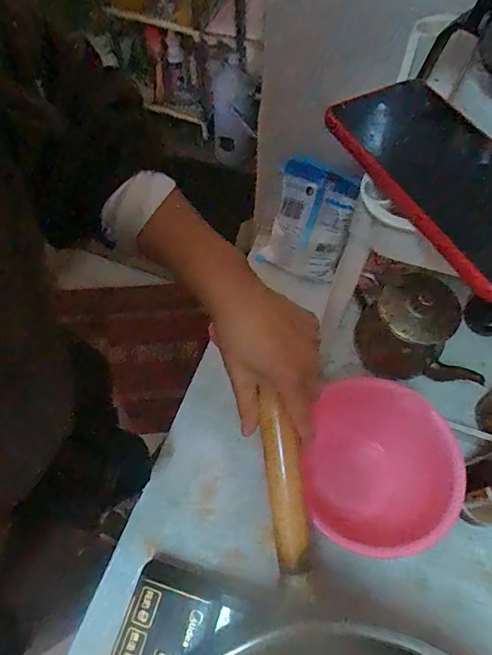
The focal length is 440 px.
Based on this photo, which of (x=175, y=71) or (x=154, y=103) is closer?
(x=175, y=71)

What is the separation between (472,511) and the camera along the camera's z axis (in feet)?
1.374

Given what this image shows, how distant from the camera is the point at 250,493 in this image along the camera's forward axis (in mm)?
477

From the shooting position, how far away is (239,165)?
1.765 ft

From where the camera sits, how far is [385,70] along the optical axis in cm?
39.6

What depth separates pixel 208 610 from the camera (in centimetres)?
37.7

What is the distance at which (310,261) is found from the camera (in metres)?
0.559

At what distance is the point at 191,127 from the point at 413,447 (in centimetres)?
43.8

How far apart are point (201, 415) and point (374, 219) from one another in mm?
317

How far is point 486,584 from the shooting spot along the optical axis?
0.435 metres

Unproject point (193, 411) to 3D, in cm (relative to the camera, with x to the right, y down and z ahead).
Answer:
(-6.0, 9.4, 50.1)

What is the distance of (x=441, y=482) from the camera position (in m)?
0.410

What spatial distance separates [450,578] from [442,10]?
493 millimetres

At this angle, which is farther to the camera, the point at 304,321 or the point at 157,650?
the point at 157,650

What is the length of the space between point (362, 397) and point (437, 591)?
203 millimetres

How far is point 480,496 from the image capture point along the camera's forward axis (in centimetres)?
40.5

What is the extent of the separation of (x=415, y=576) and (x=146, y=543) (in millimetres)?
271

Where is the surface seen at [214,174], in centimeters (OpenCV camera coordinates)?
(-4.1, -19.7, 56.9)

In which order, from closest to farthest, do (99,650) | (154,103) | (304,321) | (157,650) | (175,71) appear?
1. (304,321)
2. (157,650)
3. (99,650)
4. (175,71)
5. (154,103)

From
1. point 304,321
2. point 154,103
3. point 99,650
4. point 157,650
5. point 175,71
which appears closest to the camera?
point 304,321

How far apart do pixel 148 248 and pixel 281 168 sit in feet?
0.807

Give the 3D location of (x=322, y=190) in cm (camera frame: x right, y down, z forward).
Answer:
(8.5, -15.2, 49.3)
